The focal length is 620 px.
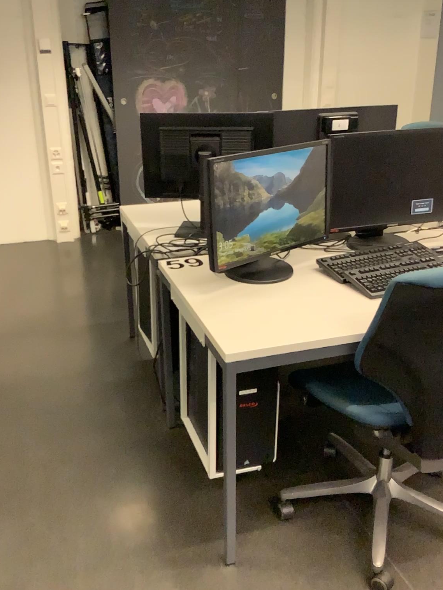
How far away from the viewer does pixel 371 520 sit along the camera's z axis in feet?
6.77

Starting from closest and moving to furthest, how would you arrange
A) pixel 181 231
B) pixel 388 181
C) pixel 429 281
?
pixel 429 281 → pixel 388 181 → pixel 181 231

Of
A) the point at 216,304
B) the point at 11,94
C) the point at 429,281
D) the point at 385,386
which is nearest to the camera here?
the point at 429,281

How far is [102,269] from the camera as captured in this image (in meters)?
4.36

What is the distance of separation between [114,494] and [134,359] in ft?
3.21

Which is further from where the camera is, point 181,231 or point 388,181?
point 181,231

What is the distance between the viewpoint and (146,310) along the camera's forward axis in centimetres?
293

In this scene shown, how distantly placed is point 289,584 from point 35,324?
2191 millimetres

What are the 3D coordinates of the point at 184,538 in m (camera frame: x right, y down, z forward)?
(-0.12, 0.78, 2.02)

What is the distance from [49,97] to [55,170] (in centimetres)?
54

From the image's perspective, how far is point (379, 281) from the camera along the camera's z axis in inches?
83.8

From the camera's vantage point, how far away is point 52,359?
3.13 metres

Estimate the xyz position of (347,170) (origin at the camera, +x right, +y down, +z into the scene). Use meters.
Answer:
(0.46, -0.46, 2.29)

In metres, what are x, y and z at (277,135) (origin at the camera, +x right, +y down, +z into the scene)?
(0.23, -0.67, 2.59)

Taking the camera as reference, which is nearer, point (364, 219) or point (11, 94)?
point (364, 219)

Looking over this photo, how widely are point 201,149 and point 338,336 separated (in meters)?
1.14

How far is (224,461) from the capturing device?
1876 millimetres

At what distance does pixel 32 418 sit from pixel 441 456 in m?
1.66

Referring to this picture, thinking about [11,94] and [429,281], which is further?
[11,94]

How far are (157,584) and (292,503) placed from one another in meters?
0.52

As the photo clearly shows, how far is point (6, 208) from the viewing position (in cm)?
484

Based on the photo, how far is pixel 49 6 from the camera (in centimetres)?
437

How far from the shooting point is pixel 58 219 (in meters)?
4.93
